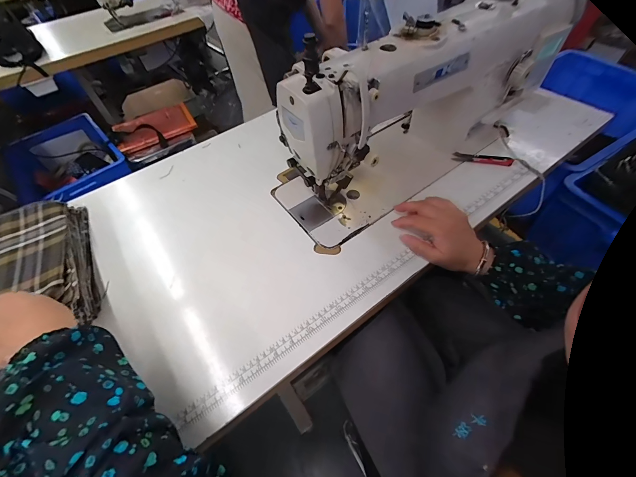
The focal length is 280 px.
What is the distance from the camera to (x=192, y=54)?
1223 millimetres

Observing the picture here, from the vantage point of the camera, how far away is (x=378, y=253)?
49.4 centimetres

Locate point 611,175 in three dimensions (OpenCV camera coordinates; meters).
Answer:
(0.575, -0.124, 0.552)

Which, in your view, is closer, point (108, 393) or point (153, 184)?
point (108, 393)

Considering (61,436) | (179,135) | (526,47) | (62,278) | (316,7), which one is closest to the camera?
(61,436)

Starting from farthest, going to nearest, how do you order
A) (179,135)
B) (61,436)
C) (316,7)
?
(179,135) > (316,7) > (61,436)

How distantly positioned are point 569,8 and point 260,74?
899 millimetres

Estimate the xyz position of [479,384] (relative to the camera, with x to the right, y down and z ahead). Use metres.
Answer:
(0.192, 0.173, 0.334)

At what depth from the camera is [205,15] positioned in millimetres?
1153

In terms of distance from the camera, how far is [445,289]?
571 millimetres

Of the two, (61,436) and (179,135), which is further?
(179,135)

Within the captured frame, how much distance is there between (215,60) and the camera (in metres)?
2.21

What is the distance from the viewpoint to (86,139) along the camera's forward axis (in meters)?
1.23

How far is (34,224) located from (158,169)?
216 millimetres

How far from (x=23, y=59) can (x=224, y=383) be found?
4.277 ft

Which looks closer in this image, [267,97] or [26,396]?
[26,396]

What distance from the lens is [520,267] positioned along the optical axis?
394 millimetres

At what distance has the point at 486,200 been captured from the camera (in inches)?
19.28

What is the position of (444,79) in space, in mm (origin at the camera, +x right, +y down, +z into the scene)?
(183, -229, 406)

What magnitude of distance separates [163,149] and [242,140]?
2.257 ft

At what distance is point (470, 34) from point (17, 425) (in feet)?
2.17

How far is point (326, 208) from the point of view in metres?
0.51

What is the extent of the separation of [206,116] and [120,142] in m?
0.56
